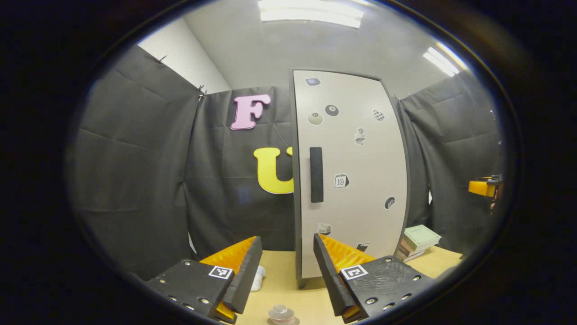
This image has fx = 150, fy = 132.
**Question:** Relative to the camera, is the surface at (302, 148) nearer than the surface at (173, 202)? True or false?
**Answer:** true

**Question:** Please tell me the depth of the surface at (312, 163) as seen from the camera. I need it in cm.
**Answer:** 37.2

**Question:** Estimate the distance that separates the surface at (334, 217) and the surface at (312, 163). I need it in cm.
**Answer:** 18.4

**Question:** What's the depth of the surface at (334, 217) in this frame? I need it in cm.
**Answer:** 36.1

